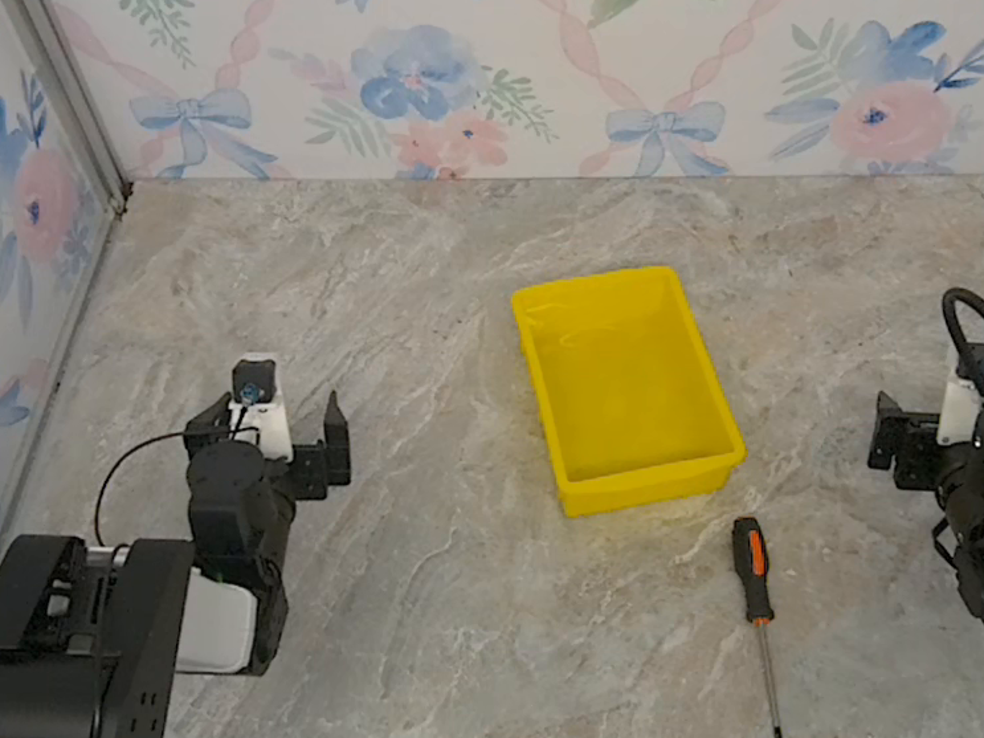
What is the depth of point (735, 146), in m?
1.221
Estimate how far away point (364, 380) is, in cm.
105.0
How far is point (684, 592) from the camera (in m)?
0.905
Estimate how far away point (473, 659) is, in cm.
87.1
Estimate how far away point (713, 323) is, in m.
1.099
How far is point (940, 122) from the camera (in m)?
1.192
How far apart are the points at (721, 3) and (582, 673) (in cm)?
69.3
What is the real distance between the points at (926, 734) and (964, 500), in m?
0.210
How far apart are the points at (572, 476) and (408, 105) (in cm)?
50.9
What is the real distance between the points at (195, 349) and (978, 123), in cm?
94.8
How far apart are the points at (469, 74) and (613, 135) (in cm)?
19.4
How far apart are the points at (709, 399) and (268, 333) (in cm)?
48.1
